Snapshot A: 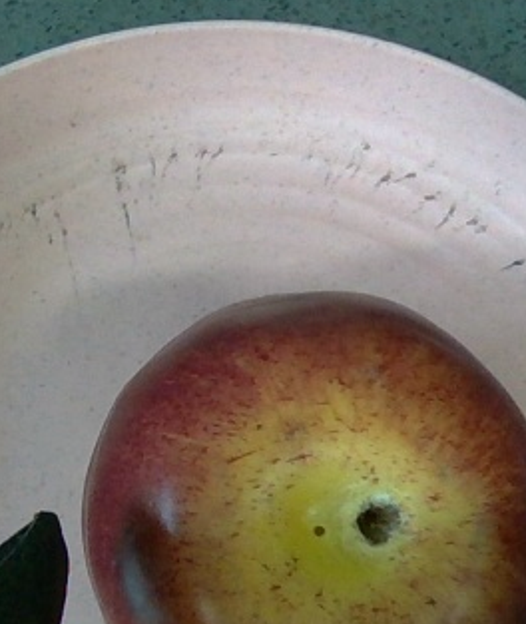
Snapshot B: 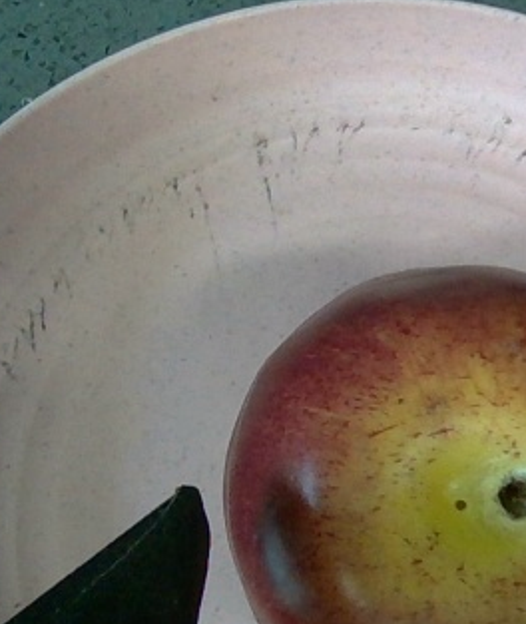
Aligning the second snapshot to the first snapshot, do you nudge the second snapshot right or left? Left
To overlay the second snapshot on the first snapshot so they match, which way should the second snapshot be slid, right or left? Left
